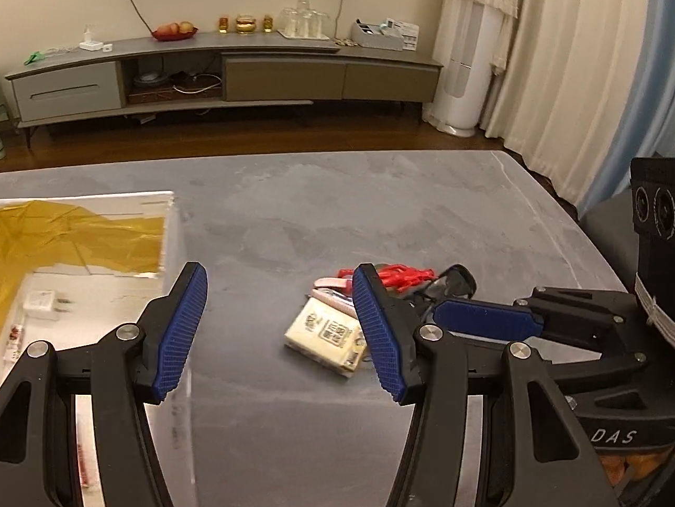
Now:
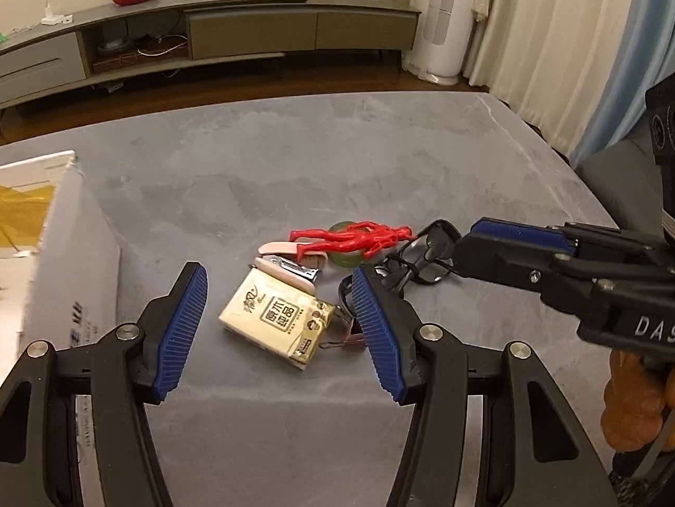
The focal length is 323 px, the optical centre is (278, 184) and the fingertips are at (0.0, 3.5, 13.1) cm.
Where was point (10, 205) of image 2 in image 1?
[94, 229]
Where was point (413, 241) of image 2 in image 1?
[435, 281]
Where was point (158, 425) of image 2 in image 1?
[227, 423]
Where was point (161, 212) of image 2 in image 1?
[224, 248]
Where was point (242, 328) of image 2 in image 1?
[305, 344]
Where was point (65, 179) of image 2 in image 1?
[170, 216]
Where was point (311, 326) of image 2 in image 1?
[358, 343]
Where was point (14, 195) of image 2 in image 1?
[101, 222]
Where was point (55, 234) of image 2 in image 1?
[168, 265]
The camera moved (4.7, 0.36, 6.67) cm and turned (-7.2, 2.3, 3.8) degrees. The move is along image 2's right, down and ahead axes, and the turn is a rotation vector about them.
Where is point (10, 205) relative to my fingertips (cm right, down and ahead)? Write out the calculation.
In image 1: (94, 229)
Lens distortion: too large to triangulate
Depth by eye ≈ 21.5 cm
Right of the camera ≈ -24.1 cm
Down from the camera ≈ 1.8 cm
Offset = (right, down, depth) - fingertips = (-24.1, 1.8, 21.5) - (0.0, 3.5, 13.1) = (-24.1, -1.7, 8.4) cm
Is that point where the fingertips would close? no
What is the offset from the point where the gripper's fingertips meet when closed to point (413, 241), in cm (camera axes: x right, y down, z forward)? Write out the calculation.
In image 1: (435, 281)
Lens distortion: too large to triangulate
Depth by eye ≈ 28.1 cm
Right of the camera ≈ 12.7 cm
Down from the camera ≈ 5.4 cm
Offset = (right, down, depth) - fingertips = (12.7, 5.4, 28.1) - (0.0, 3.5, 13.1) = (12.7, 1.9, 15.0) cm
Is that point where the fingertips would close? no
